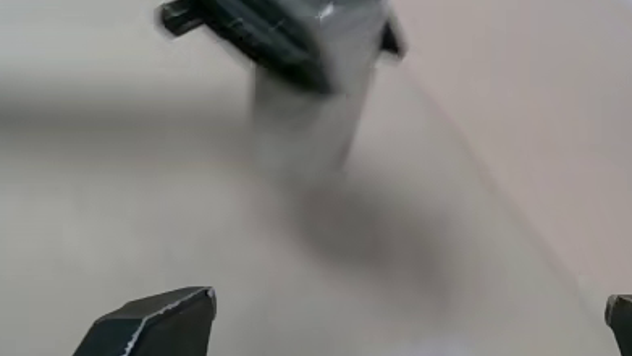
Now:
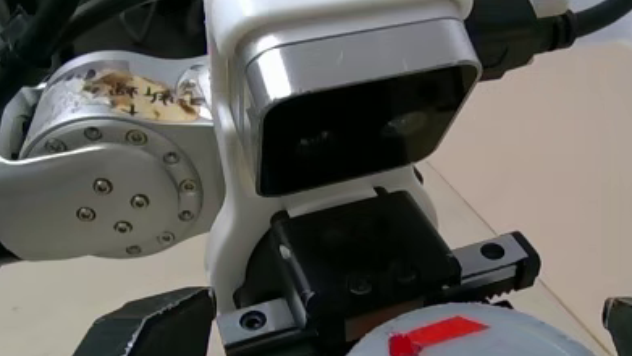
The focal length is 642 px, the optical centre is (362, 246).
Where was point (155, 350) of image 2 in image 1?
on the gripper
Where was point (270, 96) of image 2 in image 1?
out of view
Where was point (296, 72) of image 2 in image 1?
out of view
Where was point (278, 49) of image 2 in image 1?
out of view
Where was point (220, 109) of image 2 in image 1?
out of view
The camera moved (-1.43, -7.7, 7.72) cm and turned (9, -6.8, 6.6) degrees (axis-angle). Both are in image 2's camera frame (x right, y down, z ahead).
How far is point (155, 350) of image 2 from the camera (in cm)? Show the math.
Same point in image 1: it moves with the camera, so can't triangulate
Depth by eye ≈ 7.7 cm
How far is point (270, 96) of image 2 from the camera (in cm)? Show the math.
Same point in image 1: out of view, so can't triangulate
Depth by eye ≈ 10.2 cm
